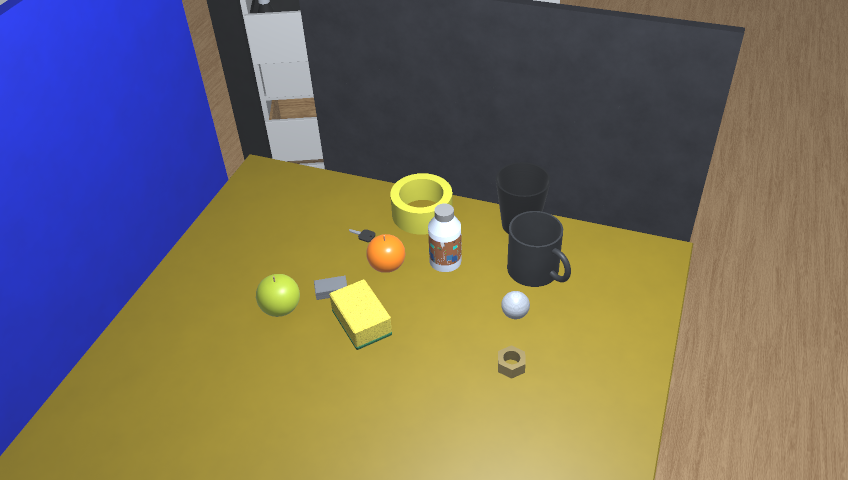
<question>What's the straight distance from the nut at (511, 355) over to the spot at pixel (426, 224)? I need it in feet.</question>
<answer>roughly 1.0 feet</answer>
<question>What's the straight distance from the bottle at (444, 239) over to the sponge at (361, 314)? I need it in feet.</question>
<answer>roughly 0.6 feet</answer>
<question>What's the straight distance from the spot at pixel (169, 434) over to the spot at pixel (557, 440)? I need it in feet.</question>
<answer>roughly 1.7 feet</answer>
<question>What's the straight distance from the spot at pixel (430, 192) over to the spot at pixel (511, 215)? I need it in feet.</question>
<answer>roughly 0.6 feet</answer>
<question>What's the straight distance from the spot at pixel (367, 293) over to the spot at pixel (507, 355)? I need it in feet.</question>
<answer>roughly 0.8 feet</answer>
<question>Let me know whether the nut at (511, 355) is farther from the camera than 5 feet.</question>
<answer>no</answer>
